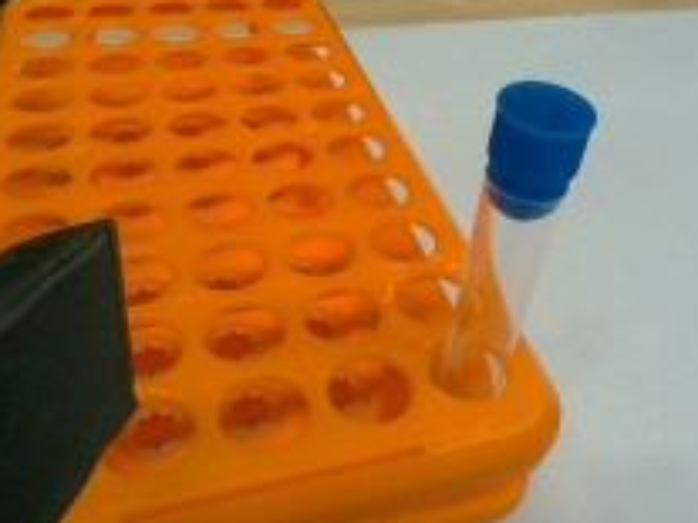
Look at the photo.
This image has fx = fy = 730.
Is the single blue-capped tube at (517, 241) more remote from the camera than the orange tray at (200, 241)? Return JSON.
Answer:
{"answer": false}
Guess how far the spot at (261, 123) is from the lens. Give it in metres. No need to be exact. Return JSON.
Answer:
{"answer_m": 0.24}
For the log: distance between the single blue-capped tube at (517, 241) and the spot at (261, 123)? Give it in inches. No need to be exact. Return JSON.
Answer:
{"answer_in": 5}
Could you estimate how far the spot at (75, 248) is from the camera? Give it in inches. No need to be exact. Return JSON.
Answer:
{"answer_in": 3}
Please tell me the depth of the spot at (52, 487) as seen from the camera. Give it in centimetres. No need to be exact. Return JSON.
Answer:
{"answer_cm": 7}
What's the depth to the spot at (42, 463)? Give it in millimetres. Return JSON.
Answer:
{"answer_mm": 71}
